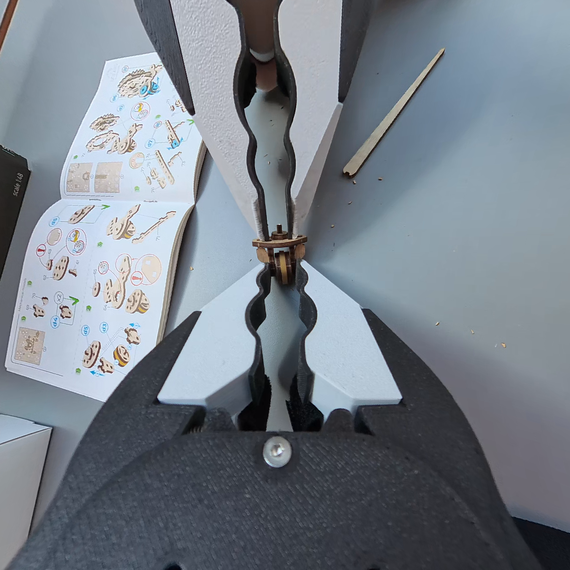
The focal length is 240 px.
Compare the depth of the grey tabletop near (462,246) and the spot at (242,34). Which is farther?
the grey tabletop near (462,246)

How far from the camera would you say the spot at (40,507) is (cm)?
16.7 cm

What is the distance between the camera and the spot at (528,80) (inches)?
5.7 in

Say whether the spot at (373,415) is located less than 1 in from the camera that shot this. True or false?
false

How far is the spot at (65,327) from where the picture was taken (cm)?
18.6 cm

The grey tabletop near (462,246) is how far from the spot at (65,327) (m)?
0.282 m

